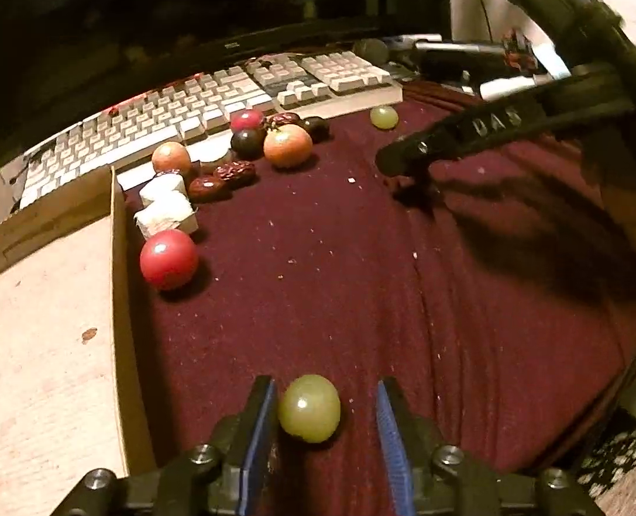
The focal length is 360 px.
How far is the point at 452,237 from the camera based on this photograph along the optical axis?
0.192 meters

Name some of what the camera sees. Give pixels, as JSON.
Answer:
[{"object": "tray", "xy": [14, 365]}]

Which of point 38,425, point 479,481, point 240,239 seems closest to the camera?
point 479,481

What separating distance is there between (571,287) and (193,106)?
370 millimetres

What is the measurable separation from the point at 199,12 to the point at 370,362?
1.420 ft

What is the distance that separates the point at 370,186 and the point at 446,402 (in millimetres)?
155

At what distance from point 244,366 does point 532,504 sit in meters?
0.122

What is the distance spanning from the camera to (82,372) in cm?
14.7

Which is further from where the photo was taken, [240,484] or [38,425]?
[38,425]

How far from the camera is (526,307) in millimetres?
150

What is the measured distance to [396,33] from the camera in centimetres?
48.3

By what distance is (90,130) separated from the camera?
33.3 centimetres

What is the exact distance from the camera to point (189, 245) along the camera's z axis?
0.591 ft

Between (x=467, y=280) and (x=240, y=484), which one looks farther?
(x=467, y=280)

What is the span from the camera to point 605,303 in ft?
0.468

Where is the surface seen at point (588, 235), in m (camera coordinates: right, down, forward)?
(0.170, -0.019, 0.181)

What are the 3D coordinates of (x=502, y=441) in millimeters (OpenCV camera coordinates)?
(68, 66, 107)

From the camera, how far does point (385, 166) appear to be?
0.204m
